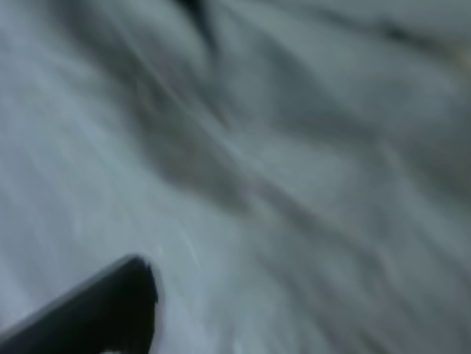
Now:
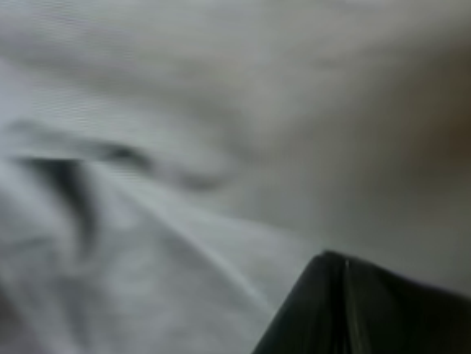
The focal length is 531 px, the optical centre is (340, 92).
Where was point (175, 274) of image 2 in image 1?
[280, 86]
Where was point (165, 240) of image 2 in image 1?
[272, 64]
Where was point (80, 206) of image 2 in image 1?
[210, 49]
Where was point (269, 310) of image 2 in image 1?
[346, 101]
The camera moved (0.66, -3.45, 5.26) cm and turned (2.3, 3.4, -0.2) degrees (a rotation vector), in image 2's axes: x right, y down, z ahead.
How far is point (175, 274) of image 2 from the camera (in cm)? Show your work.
In image 1: (280, 86)
Lens distortion: small
Without the rotation = (280, 86) rotated by (-2.3, -3.4, 0.2) degrees = (248, 107)
Parallax in y = 107 − 274 = -167 px
Pixels from centre = 107 − 92 = 15 px
Depth = (focal length × move down − pixels from centre × move ahead) ÷ parallax = (531 × (-3.45) − 15 × 5.26) ÷ (-167) = (-1831.95 − 78.9) ÷ (-167) = -1910.85 ÷ (-167) = 11.4 cm
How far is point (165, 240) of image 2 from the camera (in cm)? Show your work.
In image 1: (272, 64)
Lens distortion: small
Without the rotation = (272, 64) rotated by (-2.3, -3.4, 0.2) degrees = (240, 85)
Parallax in y = 85 − 240 = -155 px
Pixels from centre = 85 − 92 = -7 px
Depth = (focal length × move down − pixels from centre × move ahead) ÷ parallax = (531 × (-3.45) − (-7) × 5.26) ÷ (-155) = (-1831.95 − (-36.82)) ÷ (-155) = -1795.13 ÷ (-155) = 11.6 cm
